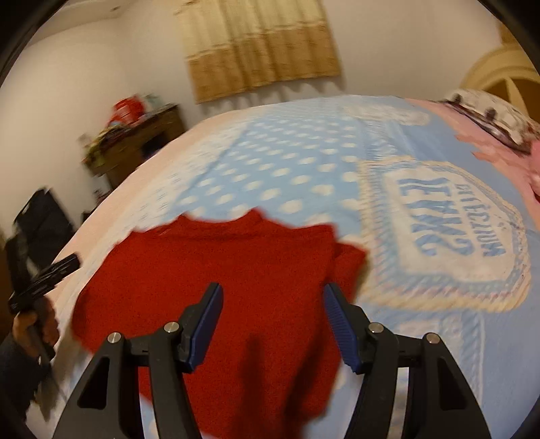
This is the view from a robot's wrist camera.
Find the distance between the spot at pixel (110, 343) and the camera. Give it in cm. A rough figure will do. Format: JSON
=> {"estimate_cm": 5}
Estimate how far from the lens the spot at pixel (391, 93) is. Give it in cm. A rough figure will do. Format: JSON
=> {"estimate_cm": 134}
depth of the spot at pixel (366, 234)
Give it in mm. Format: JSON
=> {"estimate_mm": 234}
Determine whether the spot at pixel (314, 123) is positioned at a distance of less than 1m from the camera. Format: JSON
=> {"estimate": true}
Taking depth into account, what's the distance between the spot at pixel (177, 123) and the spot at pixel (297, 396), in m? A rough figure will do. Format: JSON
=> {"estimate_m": 2.57}
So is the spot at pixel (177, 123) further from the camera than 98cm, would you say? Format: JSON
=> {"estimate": true}
